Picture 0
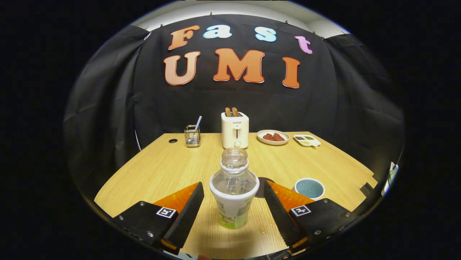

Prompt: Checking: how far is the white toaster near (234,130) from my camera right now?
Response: Roughly 495 millimeters

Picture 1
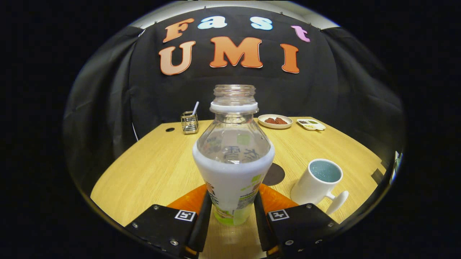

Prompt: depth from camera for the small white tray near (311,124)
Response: Roughly 566 millimeters

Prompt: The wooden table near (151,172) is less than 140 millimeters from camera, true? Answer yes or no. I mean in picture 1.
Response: No

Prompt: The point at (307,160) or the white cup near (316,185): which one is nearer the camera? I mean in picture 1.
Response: The white cup near (316,185)

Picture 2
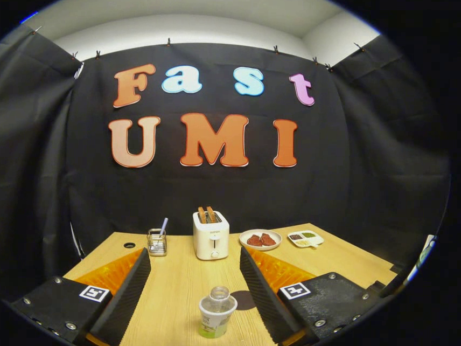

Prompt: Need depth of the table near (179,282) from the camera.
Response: Roughly 411 millimeters

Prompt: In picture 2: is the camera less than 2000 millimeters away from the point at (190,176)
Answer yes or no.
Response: Yes

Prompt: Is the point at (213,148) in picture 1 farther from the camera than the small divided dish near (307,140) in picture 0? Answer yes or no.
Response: No

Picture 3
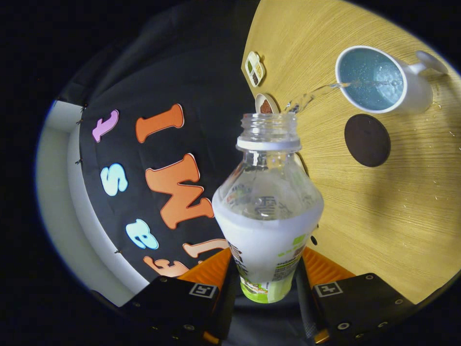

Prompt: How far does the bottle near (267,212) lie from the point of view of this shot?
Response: Roughly 67 millimeters

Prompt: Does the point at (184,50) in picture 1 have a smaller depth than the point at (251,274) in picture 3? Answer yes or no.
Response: No

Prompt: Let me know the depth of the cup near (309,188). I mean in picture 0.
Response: Roughly 204 millimeters

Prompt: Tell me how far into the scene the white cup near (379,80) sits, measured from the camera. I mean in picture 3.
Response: Roughly 120 millimeters

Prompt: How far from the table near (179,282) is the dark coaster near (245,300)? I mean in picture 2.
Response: Roughly 203 millimeters

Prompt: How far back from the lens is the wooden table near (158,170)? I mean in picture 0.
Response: Roughly 350 millimeters

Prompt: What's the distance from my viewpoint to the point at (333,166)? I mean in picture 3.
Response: Roughly 343 millimeters

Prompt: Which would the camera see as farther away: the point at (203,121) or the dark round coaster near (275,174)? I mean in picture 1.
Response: The point at (203,121)

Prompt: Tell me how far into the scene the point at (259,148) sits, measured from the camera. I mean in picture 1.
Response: Roughly 76 millimeters

